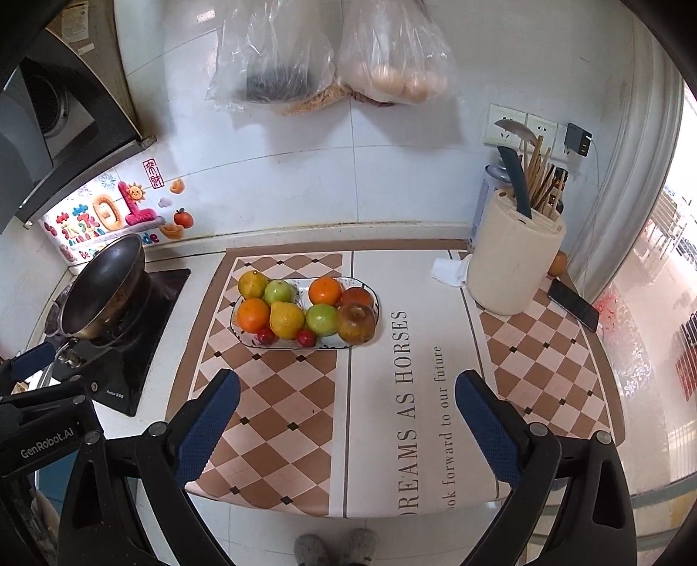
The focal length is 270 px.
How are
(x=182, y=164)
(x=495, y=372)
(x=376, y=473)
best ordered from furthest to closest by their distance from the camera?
(x=182, y=164) → (x=495, y=372) → (x=376, y=473)

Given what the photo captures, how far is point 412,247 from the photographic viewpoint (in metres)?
0.608

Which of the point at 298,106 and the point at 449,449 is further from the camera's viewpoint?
the point at 298,106

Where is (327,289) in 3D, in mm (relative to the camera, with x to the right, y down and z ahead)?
(-33, -10, 471)

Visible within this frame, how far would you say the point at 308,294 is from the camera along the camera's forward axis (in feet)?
1.599

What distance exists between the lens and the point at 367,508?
285 mm

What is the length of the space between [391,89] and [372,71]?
1.58 inches

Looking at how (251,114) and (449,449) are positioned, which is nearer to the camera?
(449,449)

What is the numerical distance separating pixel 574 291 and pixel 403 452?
1.793ft

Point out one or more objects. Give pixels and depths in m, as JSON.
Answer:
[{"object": "cream utensil holder", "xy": [510, 270], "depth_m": 0.393}, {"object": "phone", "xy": [573, 305], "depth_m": 0.452}]

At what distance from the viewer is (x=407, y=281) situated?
543 millimetres

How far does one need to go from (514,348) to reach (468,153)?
0.392 metres

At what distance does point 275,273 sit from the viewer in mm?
585

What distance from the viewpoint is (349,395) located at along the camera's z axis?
1.320 ft

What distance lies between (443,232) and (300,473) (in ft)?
1.900

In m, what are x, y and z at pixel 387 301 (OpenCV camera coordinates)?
(0.078, 0.010, 0.515)

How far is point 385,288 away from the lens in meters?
0.533

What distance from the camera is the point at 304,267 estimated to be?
590 millimetres
